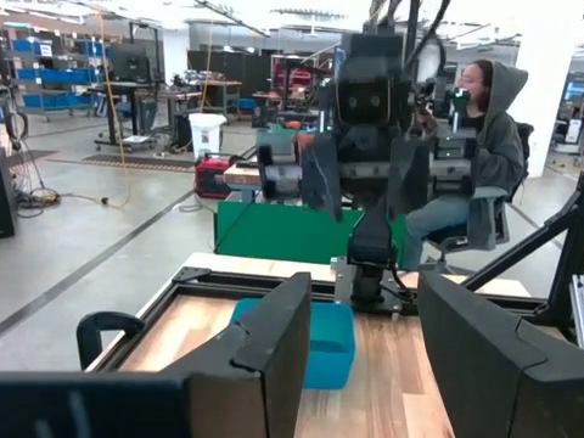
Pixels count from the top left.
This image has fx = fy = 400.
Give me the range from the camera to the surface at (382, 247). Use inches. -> ~26.9in
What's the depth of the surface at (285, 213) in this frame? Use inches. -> ~68.1in
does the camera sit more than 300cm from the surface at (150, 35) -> yes
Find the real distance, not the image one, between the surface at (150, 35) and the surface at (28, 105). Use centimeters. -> ~189.7cm
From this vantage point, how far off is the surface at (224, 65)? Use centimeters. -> ~527.8cm
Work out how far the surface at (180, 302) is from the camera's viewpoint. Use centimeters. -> ~76.1cm
